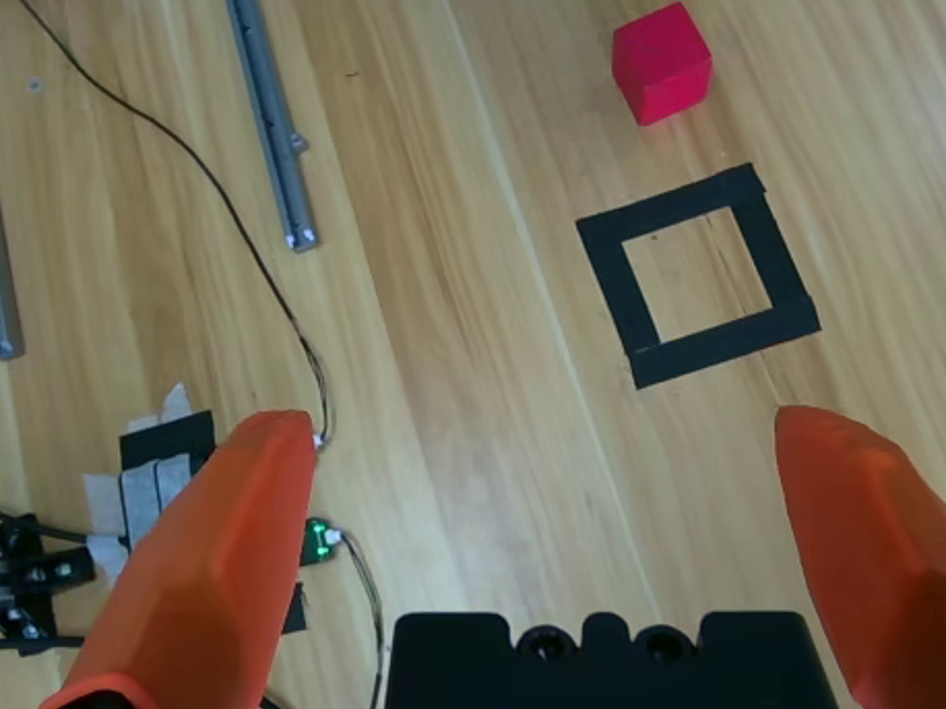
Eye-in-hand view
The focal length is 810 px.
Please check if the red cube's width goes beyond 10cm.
No.

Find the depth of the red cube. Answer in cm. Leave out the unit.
42.3

